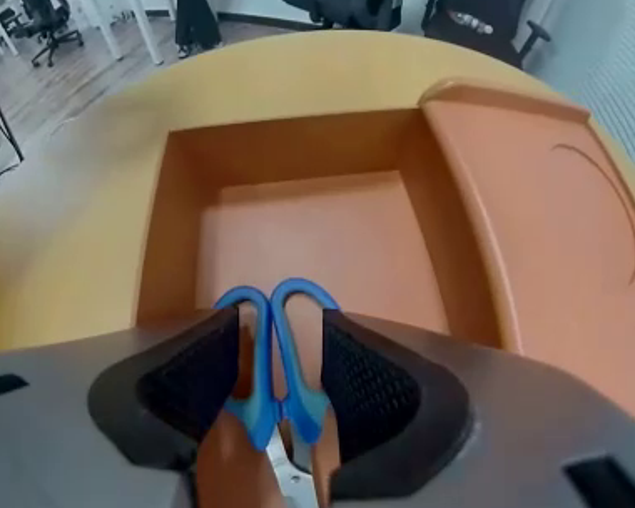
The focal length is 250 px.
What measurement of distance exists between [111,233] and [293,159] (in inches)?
5.42

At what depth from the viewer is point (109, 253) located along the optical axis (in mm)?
138

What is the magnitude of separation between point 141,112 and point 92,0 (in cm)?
210.5

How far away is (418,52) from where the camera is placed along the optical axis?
243 millimetres

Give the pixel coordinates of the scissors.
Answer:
(249, 386)

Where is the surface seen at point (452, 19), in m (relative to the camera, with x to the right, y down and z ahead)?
(0.841, -1.249, 0.972)

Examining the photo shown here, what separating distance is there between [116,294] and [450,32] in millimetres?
1603

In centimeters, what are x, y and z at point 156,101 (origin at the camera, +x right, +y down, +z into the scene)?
(-15.4, -14.1, 17.9)

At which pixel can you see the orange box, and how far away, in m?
(169,229), 0.114 m

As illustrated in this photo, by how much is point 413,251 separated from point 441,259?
0.073 feet

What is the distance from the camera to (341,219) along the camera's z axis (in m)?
0.15

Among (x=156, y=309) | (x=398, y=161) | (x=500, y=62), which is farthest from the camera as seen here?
(x=500, y=62)

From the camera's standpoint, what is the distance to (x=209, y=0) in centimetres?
124.1

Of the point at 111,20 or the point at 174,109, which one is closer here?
the point at 174,109

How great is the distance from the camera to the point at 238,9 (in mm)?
1303

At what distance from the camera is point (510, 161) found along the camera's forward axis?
0.10m

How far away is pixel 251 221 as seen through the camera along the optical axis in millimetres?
151

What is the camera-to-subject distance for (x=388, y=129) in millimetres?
131
